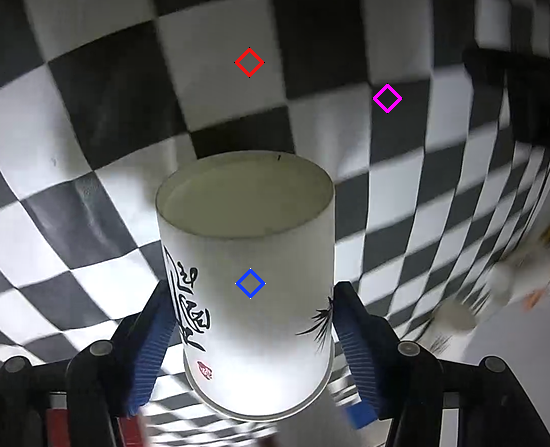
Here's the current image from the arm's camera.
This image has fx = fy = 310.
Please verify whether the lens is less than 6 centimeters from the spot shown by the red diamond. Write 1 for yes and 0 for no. 0
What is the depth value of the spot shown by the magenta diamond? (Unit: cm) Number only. 15.4
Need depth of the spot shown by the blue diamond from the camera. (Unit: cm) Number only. 8.7
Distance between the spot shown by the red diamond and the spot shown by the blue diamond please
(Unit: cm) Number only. 9.0
